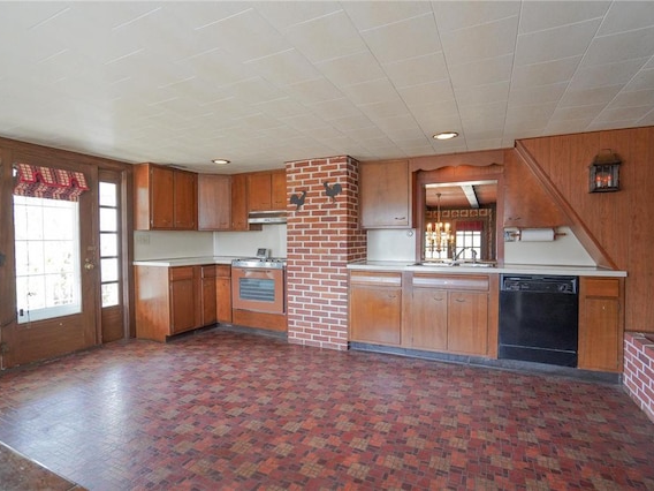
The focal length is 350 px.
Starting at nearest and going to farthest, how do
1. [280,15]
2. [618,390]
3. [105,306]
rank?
[280,15] → [618,390] → [105,306]

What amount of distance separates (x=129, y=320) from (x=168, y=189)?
1.74 metres

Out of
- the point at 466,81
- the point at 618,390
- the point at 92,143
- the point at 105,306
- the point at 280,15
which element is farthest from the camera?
the point at 105,306

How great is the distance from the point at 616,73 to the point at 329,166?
2645 mm

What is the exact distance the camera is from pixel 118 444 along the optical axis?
2155 mm

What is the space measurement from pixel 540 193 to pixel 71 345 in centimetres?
514

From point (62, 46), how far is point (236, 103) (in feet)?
3.23

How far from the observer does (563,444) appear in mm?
2122

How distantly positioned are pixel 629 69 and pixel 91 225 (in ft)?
16.2

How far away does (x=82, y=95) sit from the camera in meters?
2.34

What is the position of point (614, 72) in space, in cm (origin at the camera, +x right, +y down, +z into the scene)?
(163, -98, 198)

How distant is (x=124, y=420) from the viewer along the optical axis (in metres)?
2.45

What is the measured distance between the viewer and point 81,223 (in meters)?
3.99

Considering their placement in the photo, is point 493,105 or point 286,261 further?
point 286,261

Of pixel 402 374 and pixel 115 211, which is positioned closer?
pixel 402 374

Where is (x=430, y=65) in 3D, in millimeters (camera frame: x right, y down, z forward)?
(564, -984, 1924)

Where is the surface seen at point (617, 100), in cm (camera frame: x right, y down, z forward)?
(199, -99, 239)

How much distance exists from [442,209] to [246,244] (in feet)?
12.3

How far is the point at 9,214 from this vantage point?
3405 millimetres

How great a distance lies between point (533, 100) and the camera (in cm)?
240

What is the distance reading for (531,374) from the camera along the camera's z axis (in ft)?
10.7

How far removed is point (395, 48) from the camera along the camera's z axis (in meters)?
1.77
